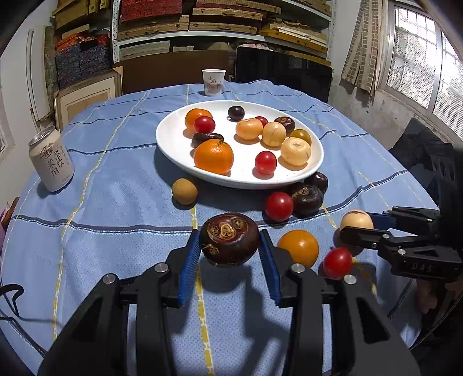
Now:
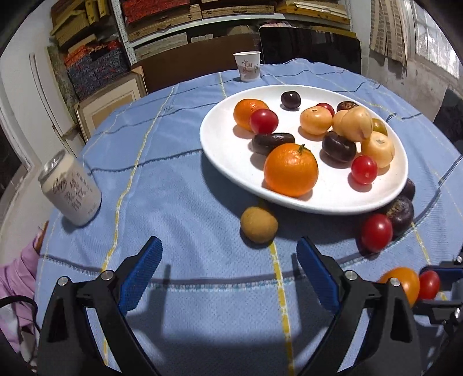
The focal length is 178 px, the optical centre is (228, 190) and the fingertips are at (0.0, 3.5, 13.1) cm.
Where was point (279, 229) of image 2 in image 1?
[199, 197]
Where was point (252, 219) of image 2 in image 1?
[179, 186]
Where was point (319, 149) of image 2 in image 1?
[246, 150]
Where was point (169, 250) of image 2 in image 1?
[120, 208]
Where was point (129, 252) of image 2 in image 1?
[91, 210]
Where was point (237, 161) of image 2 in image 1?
[181, 152]
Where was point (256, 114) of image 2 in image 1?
[199, 120]
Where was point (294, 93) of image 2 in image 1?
[240, 108]
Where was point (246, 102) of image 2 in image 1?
[195, 111]
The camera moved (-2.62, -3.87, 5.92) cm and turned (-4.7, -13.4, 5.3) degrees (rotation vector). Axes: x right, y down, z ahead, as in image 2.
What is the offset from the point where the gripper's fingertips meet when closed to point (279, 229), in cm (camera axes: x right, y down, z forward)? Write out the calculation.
Same point in image 1: (199, 197)
Lens distortion: small
Without the rotation = (199, 197) rotated by (4.7, 13.4, -5.3) degrees = (241, 183)
Parallax in y = 183 - 229 = -46 px
Pixels from centre = 183 - 190 = -7 px
Depth = (focal length * move down - pixels from centre * move ahead) / parallax = (178 * (-3.87) - (-7) * 5.92) / (-46) = (-688.86 - (-41.44)) / (-46) = -647.42 / (-46) = 14.1 cm
Right of the camera ≈ 4.2 cm
Down from the camera ≈ 3.2 cm
Offset = (right, down, depth) - fingertips = (4.2, 3.2, 14.1) - (0.0, 3.5, 13.1) = (4.2, -0.3, 1.0) cm
If I closed now, would that point be between the fingertips? maybe
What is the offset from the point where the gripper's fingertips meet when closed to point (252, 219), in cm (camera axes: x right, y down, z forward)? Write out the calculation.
Same point in image 1: (179, 186)
Lens distortion: small
Without the rotation = (179, 186) rotated by (4.7, 13.4, -5.3) degrees = (221, 174)
Parallax in y = 174 - 219 = -45 px
Pixels from centre = 174 - 190 = -16 px
Depth = (focal length * move down - pixels from centre * move ahead) / parallax = (178 * (-3.87) - (-16) * 5.92) / (-45) = (-688.86 - (-94.72)) / (-45) = -594.14 / (-45) = 13.2 cm
Right of the camera = (x - centre x) * depth / focal length = (252 - 228) * 13.2 / 178 = 1.8 cm
Down from the camera = (y - centre y) * depth / focal length = (219 - 190) * 13.2 / 178 = 2.2 cm
Offset = (right, down, depth) - fingertips = (1.8, 2.2, 13.2) - (0.0, 3.5, 13.1) = (1.8, -1.3, 0.1) cm
If I closed now, would that point be between the fingertips? maybe
